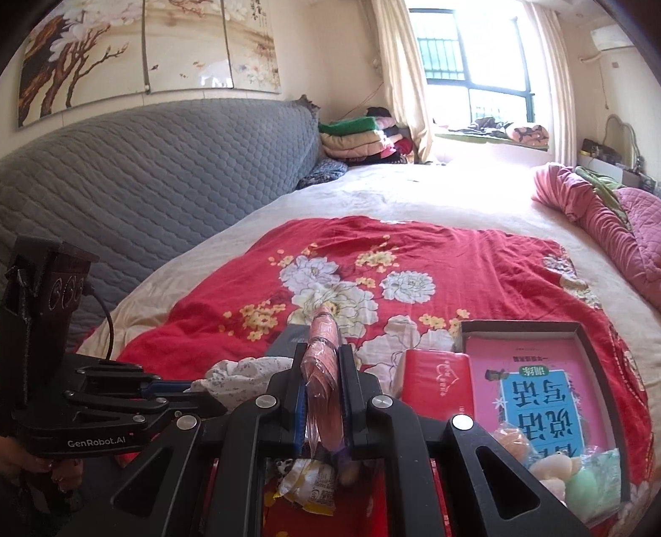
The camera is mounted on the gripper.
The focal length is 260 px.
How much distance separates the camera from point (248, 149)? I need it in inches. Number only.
43.2

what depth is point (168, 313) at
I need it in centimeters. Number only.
47.9

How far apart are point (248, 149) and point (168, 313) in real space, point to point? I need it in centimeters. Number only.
90.6

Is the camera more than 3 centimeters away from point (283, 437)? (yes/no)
Yes.

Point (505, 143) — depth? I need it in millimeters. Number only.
2154

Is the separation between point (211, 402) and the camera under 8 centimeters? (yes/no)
No.

